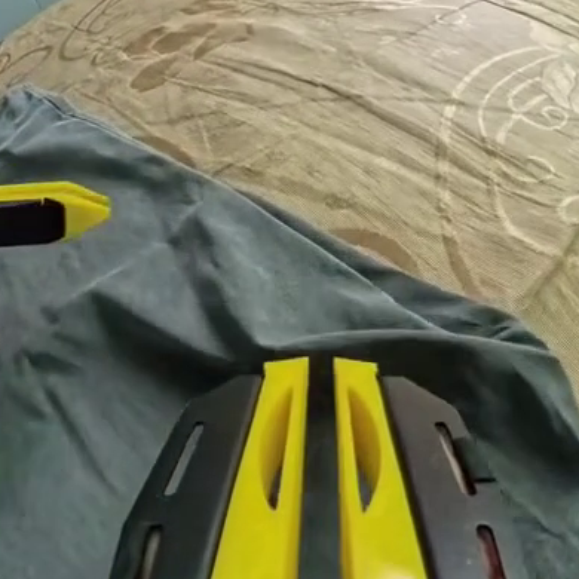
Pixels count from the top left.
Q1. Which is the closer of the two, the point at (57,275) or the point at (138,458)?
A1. the point at (138,458)

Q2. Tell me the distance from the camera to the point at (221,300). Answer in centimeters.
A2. around 23.9 cm

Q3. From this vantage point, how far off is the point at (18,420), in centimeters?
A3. around 24.0 cm

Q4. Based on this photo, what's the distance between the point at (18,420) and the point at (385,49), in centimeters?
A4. around 46.0 cm

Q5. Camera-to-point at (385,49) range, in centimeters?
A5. around 39.7 cm

